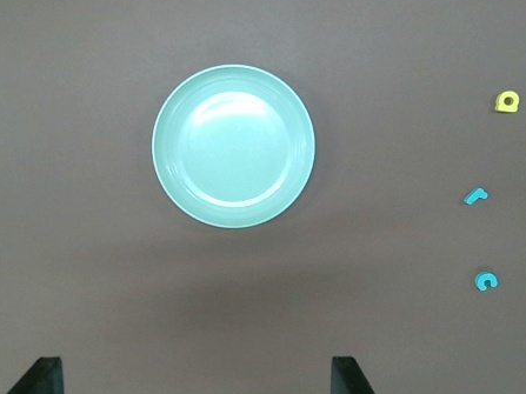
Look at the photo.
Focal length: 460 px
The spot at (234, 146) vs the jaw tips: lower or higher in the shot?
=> Higher.
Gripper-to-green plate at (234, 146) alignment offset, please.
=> Right: 19 mm, then up: 86 mm.
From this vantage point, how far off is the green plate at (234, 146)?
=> 568 mm.
